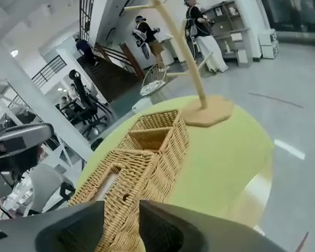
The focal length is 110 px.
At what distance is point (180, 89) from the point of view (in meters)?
2.392

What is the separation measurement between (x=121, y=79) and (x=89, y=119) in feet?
8.032

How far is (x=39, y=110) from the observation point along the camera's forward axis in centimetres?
105.2

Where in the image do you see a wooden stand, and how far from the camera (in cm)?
(192, 72), 30.6 cm

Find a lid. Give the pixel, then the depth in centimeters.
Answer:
[108,178], 17.9 centimeters

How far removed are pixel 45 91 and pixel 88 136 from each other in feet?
19.215

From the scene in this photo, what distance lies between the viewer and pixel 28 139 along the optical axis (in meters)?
0.100

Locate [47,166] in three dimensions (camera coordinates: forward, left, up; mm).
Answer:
(586, 838, -295)

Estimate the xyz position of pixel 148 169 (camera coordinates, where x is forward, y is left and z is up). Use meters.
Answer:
(0.161, 0.011, -0.063)

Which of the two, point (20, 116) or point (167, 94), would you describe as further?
point (167, 94)

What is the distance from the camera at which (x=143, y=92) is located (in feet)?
5.845

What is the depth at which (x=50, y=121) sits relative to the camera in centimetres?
117.2

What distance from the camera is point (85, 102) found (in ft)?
5.684

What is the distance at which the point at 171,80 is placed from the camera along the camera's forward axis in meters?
2.252

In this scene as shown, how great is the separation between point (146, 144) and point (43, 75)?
303.57 inches

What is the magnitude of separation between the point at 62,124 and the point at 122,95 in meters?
2.215

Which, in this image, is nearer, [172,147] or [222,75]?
[172,147]

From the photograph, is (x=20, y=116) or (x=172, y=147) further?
(x=20, y=116)

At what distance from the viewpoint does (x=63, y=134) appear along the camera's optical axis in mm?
1325
